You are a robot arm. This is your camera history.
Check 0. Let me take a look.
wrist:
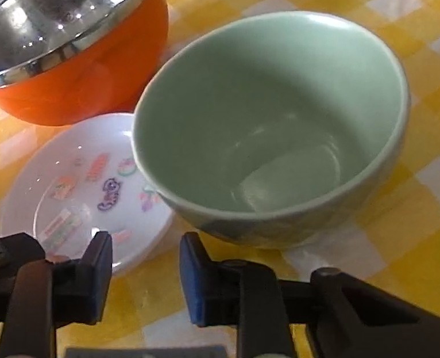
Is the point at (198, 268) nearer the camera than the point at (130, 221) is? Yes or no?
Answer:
Yes
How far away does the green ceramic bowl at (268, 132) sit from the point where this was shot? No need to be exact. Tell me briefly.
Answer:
Roughly 18 cm.
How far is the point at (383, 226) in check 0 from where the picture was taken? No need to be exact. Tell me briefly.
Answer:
Maybe 15 cm.
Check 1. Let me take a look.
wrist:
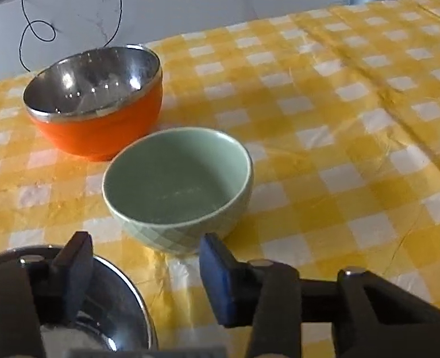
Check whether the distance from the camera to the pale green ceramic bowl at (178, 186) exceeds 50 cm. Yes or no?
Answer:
No
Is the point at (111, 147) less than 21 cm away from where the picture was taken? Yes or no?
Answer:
No
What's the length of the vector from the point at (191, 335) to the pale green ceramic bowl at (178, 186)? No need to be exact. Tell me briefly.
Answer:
The distance is about 11 cm.
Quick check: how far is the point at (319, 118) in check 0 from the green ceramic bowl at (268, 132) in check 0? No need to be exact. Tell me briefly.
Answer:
Best guess: 2 cm.
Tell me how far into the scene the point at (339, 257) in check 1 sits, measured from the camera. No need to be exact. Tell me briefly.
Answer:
26 cm or so.
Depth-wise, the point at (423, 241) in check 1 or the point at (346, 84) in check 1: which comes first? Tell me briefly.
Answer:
The point at (423, 241) in check 1 is in front.
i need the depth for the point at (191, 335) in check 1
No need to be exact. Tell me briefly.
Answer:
The point at (191, 335) in check 1 sits about 23 cm away.
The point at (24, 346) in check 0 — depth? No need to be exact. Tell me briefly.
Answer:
The camera is 6 cm from the point at (24, 346) in check 0.
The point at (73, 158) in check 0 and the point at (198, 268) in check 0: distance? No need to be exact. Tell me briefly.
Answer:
I get 12 cm.
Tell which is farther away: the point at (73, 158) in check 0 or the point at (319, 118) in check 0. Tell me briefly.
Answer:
The point at (73, 158) in check 0 is further away.
